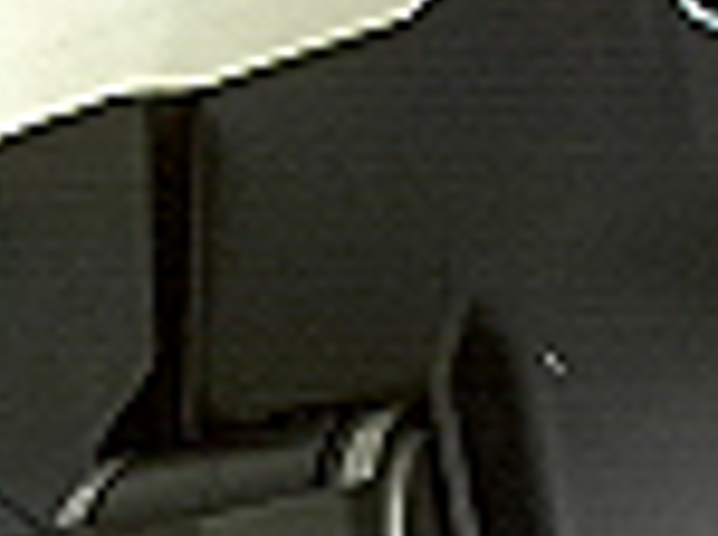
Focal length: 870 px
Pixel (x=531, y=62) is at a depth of 44.3 cm.
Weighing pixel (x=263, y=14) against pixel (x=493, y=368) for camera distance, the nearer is pixel (x=493, y=368).
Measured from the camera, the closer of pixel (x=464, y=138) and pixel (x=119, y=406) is pixel (x=464, y=138).
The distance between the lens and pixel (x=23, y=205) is 61.6 cm.
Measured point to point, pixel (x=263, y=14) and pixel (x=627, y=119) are 53.6 cm apart.
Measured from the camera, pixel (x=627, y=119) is 41.6 cm away.
